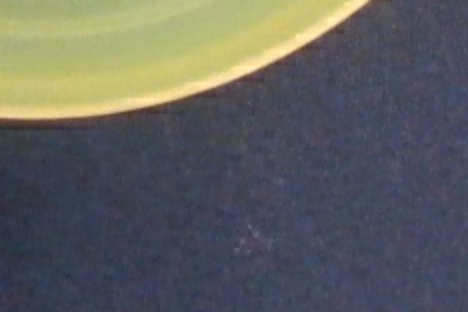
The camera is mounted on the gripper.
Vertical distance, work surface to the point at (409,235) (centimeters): 0.0
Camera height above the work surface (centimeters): 22.7
